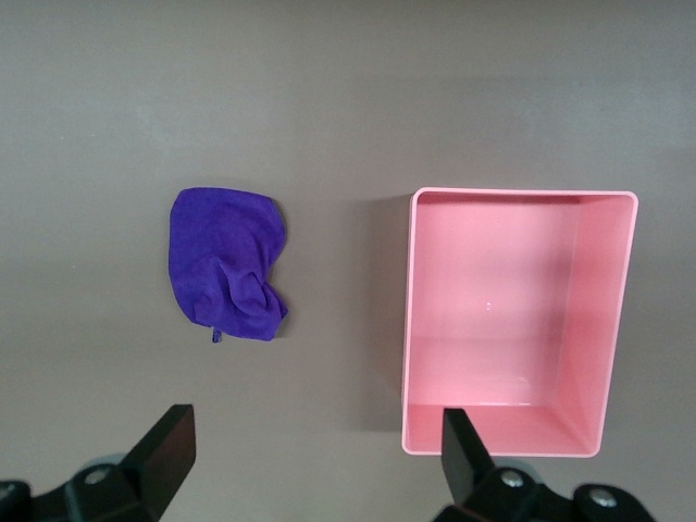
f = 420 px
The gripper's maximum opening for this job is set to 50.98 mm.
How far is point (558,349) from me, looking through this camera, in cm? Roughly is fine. ~59cm.
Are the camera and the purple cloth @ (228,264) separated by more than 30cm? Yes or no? Yes.
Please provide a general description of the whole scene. The photo looks down on a plain grey surface bearing a purple cloth on the left and a pink rectangular container on the right. Two black gripper fingers are visible along the lower edge of the view.
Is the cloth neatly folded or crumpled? The cloth is crumpled.
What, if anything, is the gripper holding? Nothing.
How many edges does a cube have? A cube has twelve edges.
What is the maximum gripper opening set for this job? 50.98 mm
